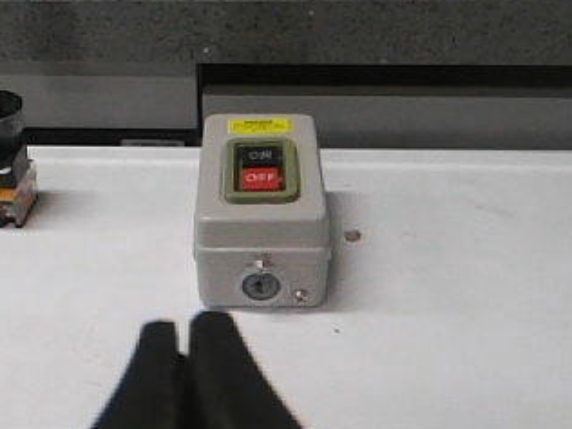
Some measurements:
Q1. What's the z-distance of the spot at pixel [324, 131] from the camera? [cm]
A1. ~53.4 cm

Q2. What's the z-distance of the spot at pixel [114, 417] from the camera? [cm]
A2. ~8.7 cm

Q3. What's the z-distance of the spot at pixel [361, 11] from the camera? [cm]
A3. ~47.8 cm

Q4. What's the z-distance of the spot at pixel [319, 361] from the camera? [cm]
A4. ~37.7 cm

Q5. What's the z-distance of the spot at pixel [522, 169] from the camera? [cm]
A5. ~51.4 cm

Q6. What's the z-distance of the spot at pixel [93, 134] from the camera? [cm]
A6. ~53.6 cm

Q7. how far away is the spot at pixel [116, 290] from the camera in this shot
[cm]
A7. ~41.1 cm

